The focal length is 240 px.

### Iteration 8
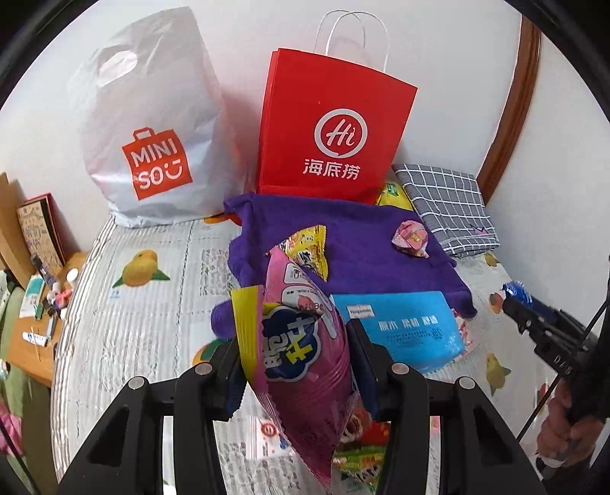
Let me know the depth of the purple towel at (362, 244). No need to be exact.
About 0.38 m
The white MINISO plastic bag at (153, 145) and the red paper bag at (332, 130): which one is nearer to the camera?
The white MINISO plastic bag
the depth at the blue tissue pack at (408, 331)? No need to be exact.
About 0.21 m
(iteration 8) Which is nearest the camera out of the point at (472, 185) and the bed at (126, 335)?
The bed at (126, 335)

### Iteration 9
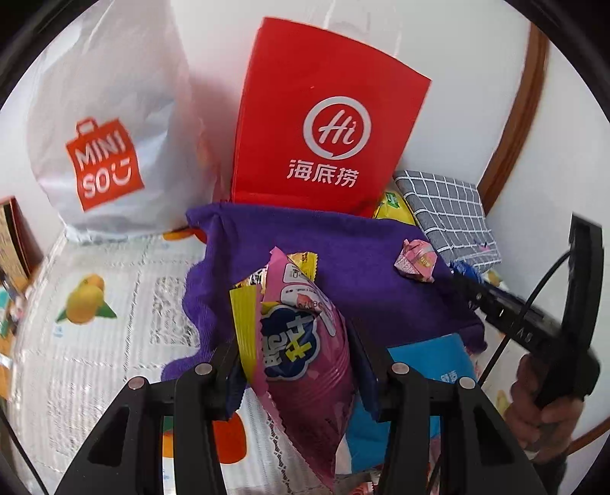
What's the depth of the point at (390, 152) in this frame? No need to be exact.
About 0.28 m
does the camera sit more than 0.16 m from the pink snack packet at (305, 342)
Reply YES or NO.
NO
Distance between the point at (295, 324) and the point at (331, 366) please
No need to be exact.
About 0.02 m
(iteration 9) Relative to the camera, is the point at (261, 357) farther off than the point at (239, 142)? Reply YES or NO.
NO
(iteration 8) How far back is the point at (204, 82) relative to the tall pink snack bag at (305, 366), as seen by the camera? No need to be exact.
About 0.11 m
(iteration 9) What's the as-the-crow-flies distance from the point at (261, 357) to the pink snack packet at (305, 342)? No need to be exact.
About 0.02 m
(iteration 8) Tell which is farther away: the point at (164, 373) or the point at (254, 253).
The point at (254, 253)
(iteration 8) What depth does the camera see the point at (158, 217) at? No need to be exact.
About 0.32 m
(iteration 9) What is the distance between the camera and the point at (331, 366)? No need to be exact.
About 0.09 m
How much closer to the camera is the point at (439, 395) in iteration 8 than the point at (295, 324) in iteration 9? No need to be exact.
0.03 m
